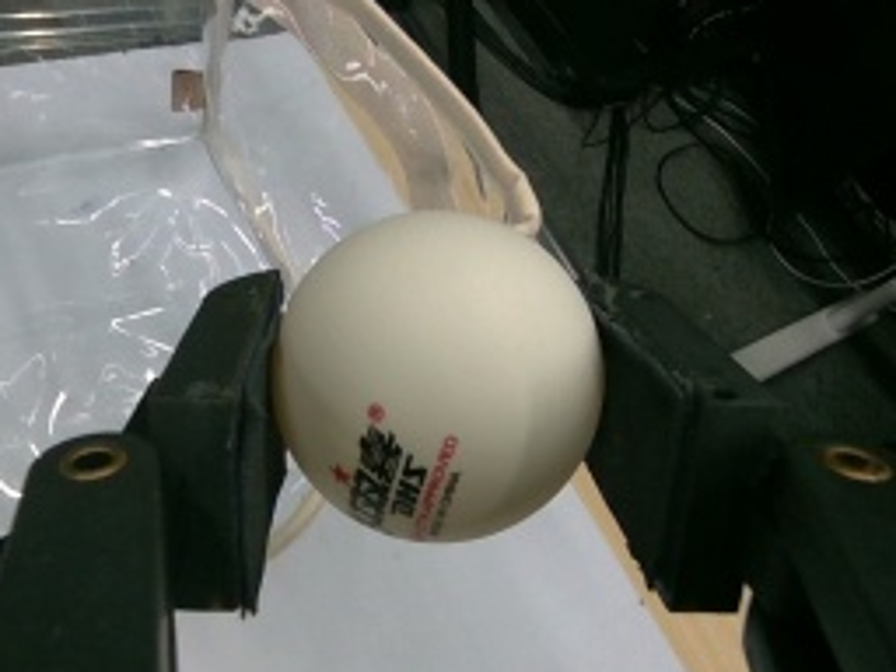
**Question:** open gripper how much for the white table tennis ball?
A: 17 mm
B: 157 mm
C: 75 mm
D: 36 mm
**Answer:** D: 36 mm

